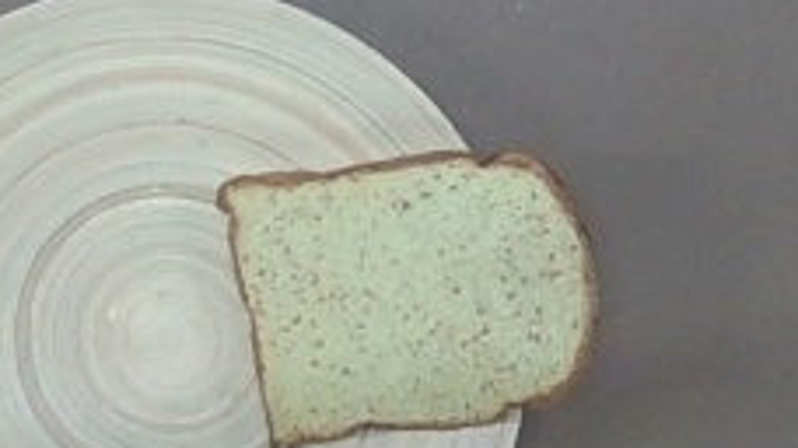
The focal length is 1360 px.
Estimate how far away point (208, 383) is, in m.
0.582
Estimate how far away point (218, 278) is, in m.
0.577
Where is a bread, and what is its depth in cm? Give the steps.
Location: (418, 288)
Endpoints: (251, 315), (594, 270)
Apparent size = √((594 - 251)² + (315 - 270)²) = 346 px
Actual size ≈ 14.0 cm
Depth = focal length · actual size / apparent size = 1360 · 14.0 / 346 = 55.0 cm
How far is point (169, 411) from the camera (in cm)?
58.3
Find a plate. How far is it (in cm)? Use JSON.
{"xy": [22, 330], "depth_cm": 57.7}
